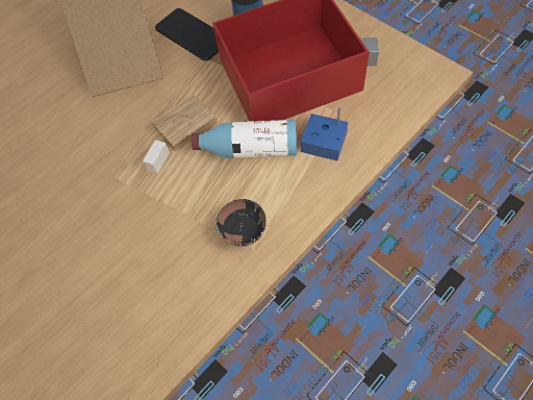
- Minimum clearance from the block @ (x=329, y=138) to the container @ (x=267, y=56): 3.1 centimetres
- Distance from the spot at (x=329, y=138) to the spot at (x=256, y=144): 12.7 centimetres
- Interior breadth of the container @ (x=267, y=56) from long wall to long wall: 18.1 centimetres
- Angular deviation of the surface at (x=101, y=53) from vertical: 52°
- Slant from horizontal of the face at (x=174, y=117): 7°
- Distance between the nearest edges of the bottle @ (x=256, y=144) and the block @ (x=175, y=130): 1.6 centimetres
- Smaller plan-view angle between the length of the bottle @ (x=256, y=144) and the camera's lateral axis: 0°
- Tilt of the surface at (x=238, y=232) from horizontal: 0°
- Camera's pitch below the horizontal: 62°
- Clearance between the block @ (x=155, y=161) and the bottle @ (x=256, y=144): 4.9 centimetres
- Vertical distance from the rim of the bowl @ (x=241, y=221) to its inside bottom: 3.1 centimetres
